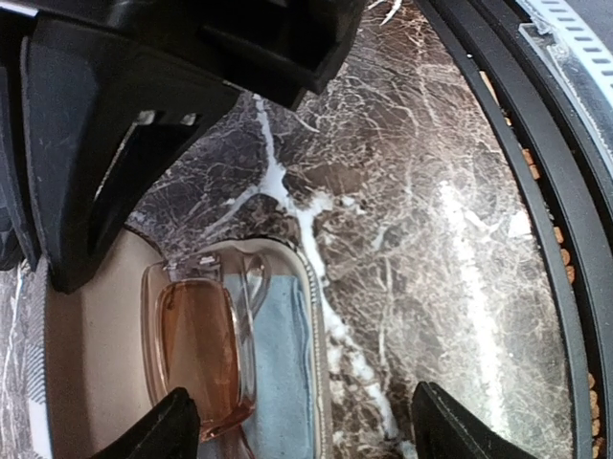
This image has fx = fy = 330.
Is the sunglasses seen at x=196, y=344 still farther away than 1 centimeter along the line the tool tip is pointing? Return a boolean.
True
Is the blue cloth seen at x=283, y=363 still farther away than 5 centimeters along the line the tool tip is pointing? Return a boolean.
False
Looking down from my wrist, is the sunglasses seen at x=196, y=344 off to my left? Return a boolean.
True
